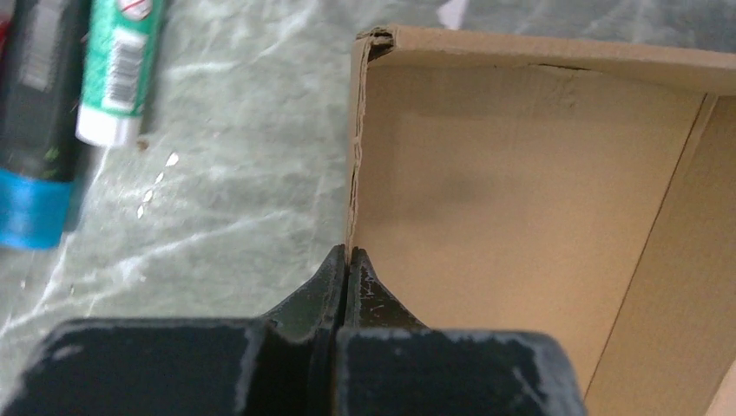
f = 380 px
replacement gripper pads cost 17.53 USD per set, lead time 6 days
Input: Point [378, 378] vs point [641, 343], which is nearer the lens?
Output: point [378, 378]
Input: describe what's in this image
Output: A gripper's dark jaws are at the edge of an open cardboard box on a grey-green marbled surface, with a green and white tube and a black and blue cylindrical item off to the left.
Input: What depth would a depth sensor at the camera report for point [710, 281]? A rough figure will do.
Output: 19 centimeters
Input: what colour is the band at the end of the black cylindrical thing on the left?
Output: bright blue
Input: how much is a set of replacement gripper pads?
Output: A set of replacement gripper pads costs 17.53 USD.
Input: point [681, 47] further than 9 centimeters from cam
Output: yes
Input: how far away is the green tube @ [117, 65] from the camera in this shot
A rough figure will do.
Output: 13 centimeters
